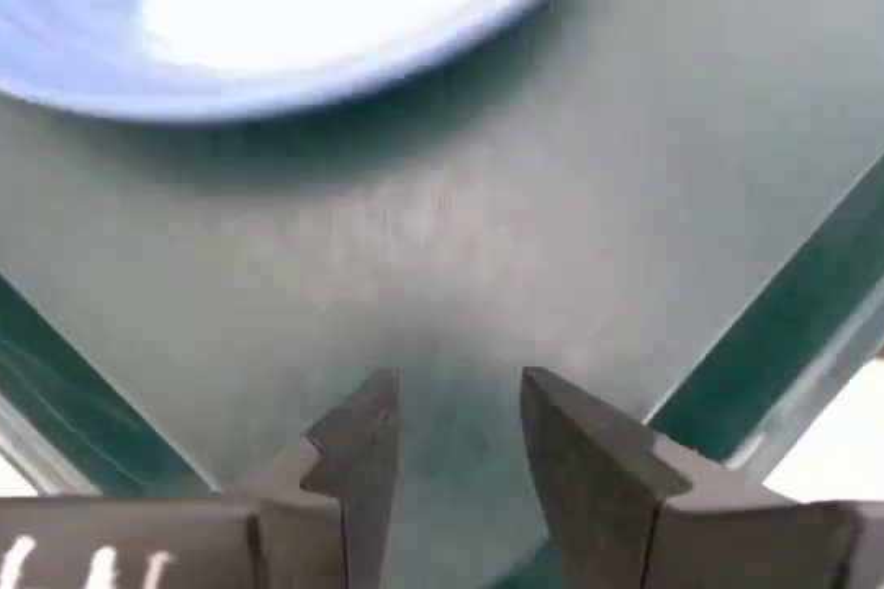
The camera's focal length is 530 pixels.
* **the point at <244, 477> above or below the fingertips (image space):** Below.
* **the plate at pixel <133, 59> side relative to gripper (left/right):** Left.
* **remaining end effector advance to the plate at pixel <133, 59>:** 0.058 m.
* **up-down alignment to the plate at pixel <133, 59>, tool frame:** Up 0.066 m.
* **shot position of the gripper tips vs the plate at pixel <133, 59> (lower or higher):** Lower.
